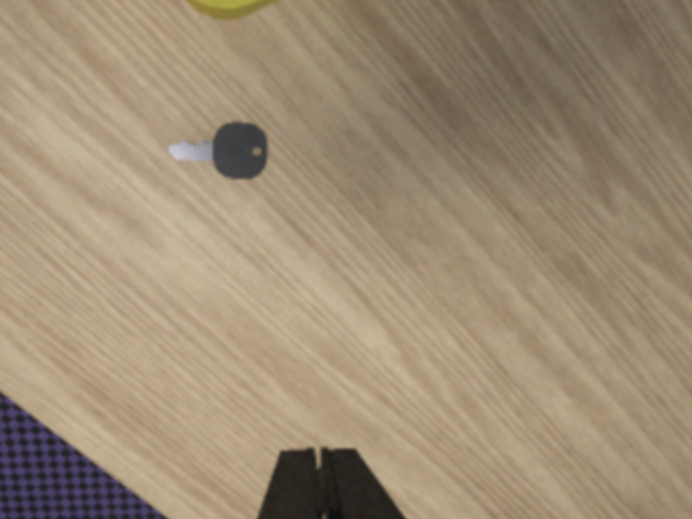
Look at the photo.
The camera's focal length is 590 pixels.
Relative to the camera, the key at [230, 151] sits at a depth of twenty-six centimetres.
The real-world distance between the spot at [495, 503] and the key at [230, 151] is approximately twenty-five centimetres.
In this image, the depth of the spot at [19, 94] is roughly twenty-four centimetres.
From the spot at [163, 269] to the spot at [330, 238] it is eight centimetres.
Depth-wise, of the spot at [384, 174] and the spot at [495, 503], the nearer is the spot at [384, 174].
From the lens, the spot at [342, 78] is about twenty-seven centimetres away.
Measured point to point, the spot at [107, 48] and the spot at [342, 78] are ten centimetres apart.
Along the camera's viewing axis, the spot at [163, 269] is twenty-seven centimetres out.
